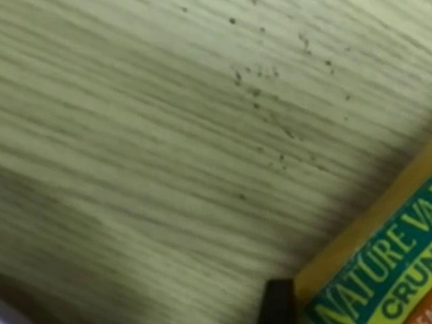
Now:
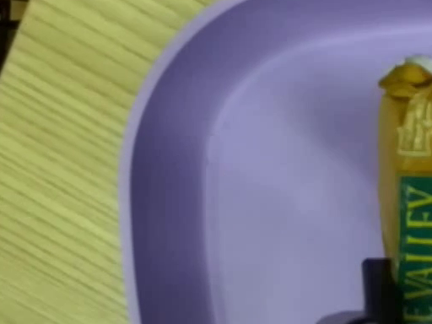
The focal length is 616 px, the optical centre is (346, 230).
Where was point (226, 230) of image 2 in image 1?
out of view
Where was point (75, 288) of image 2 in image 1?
out of view
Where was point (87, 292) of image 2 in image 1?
out of view
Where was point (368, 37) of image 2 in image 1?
out of view
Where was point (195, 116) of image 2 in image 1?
out of view
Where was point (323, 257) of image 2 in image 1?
out of view
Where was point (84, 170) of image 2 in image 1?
out of view
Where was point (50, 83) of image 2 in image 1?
out of view
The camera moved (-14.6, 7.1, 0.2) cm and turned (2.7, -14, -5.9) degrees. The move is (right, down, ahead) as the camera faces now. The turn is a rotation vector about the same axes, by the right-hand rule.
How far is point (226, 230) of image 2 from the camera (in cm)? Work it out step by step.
In image 1: out of view, so can't triangulate
Estimated depth ≈ 20.7 cm
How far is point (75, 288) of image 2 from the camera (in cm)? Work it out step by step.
In image 1: out of view, so can't triangulate
Estimated depth ≈ 21.9 cm
